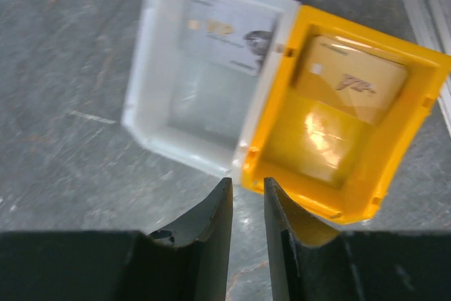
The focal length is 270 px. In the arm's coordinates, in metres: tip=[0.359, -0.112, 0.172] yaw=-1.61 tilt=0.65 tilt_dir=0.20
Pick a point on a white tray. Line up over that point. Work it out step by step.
White tray: at (136, 94)
Spot straight below the gripper: (275, 130)
Gap right in the picture ~ -0.120 m
Gap up in the picture ~ 0.042 m
Picture right, in the arm's axes = (cos(yaw), sin(yaw)) = (cos(-1.61), sin(-1.61)) = (-0.039, -0.999)
Picture up, in the arm's axes = (-sin(yaw), cos(yaw)) = (0.999, -0.039)
Move = gap right * picture right + gap up * picture up = -0.120 * (-0.039, -0.999) + 0.042 * (0.999, -0.039) = (0.047, 0.118) m
New position = tip + move = (0.359, -0.112) + (0.047, 0.118) = (0.406, 0.006) m
Distance to move = sqrt(0.047**2 + 0.118**2) = 0.127 m
Lined up to begin with (within 0.02 m)? 0.127 >= 0.02, so no
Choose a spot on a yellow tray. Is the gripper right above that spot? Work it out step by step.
Yellow tray: at (417, 123)
Spot straight below the gripper: (275, 130)
Gap right in the picture ~ 0.115 m
Gap up in the picture ~ 0.023 m
Picture right, in the arm's axes = (cos(yaw), sin(yaw)) = (cos(-1.61), sin(-1.61)) = (-0.039, -0.999)
Picture up, in the arm's axes = (-sin(yaw), cos(yaw)) = (0.999, -0.039)
Move = gap right * picture right + gap up * picture up = 0.115 * (-0.039, -0.999) + 0.023 * (0.999, -0.039) = (0.018, -0.116) m
New position = tip + move = (0.359, -0.112) + (0.018, -0.116) = (0.377, -0.228) m
Distance to move = sqrt(0.018**2 + (-0.116)**2) = 0.117 m
Lined up (within 0.02 m)? 0.117 >= 0.02, so no
